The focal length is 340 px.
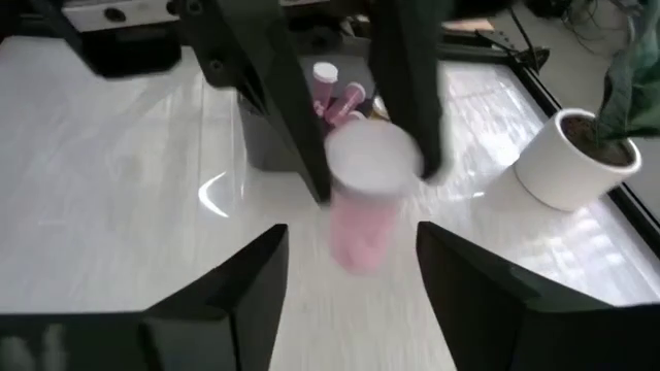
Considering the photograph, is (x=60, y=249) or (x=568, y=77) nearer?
(x=60, y=249)

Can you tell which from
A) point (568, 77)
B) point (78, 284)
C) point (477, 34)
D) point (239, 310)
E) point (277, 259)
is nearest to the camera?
point (239, 310)

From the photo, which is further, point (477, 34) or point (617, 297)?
point (477, 34)

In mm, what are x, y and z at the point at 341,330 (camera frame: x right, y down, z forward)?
(9, 114, 262)

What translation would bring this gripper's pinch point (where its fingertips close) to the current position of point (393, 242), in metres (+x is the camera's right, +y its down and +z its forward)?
(0.048, 0.036, 0.206)

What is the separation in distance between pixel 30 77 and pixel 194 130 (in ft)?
0.633

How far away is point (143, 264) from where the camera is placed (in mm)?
267

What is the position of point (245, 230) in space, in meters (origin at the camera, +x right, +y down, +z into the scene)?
(-0.075, 0.041, 0.298)

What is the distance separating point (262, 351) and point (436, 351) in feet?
0.758

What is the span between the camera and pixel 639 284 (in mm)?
331

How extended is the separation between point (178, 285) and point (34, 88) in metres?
0.285

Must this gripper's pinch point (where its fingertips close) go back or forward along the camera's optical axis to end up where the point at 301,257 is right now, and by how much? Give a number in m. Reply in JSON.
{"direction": "forward", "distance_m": 0.183}

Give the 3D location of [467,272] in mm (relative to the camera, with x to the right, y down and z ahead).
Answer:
(31, 20, 76)

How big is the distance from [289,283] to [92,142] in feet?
0.786

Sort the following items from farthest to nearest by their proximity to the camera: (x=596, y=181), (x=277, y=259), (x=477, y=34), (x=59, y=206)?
1. (x=477, y=34)
2. (x=596, y=181)
3. (x=59, y=206)
4. (x=277, y=259)

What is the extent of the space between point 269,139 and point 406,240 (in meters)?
0.158

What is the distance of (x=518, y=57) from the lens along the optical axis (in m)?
0.519

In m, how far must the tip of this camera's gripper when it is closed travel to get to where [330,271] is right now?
0.188

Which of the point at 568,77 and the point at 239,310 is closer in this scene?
the point at 239,310

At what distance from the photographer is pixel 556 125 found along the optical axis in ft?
1.121

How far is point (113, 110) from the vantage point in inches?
13.97

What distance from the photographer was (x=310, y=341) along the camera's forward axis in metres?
0.253

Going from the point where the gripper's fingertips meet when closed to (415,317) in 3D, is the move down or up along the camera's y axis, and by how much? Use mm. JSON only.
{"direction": "down", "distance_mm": 92}

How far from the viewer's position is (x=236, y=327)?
0.199 feet

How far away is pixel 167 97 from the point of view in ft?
1.242

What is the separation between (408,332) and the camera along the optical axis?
269 millimetres

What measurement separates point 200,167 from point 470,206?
0.280 meters
